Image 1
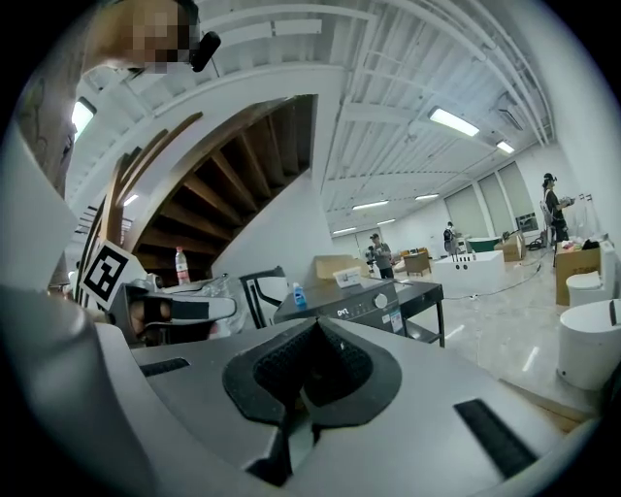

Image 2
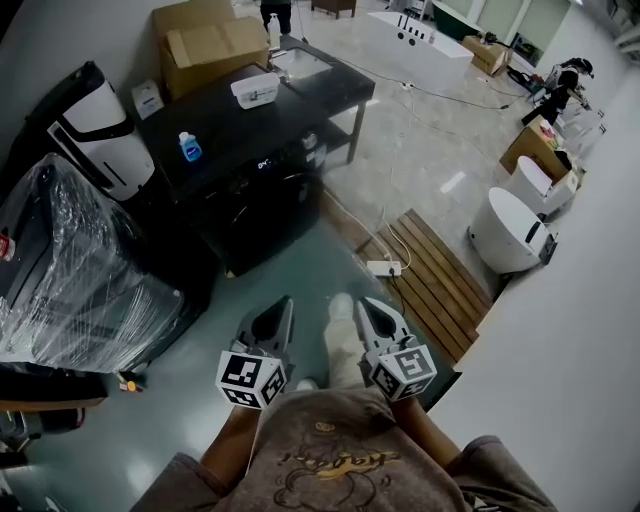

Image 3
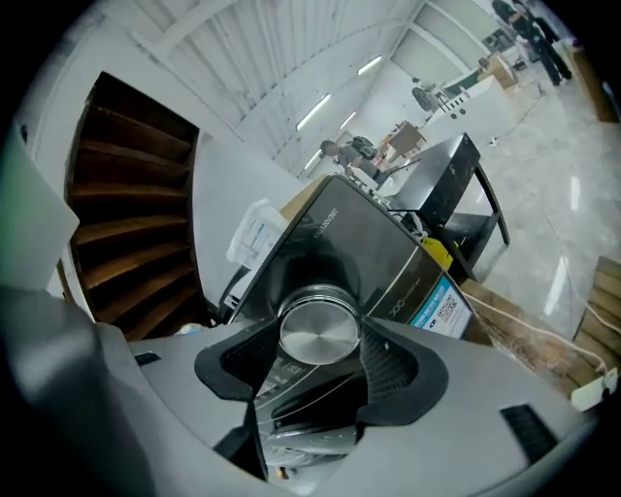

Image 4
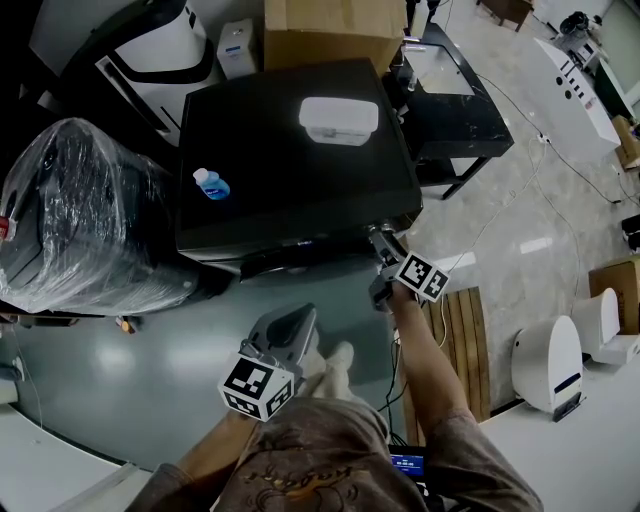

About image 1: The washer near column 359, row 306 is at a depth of 24 inches.
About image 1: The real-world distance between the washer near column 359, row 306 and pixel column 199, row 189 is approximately 55 inches.
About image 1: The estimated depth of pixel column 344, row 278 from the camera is 33 inches.
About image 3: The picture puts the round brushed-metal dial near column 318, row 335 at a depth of 4 inches.
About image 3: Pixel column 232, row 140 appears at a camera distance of 61 inches.
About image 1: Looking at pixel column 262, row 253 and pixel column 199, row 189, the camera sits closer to pixel column 199, row 189.
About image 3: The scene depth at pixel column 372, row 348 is 3 inches.
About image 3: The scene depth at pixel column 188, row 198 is 50 inches.
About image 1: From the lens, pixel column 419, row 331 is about 48 inches away.
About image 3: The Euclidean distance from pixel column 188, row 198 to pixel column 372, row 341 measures 77 inches.
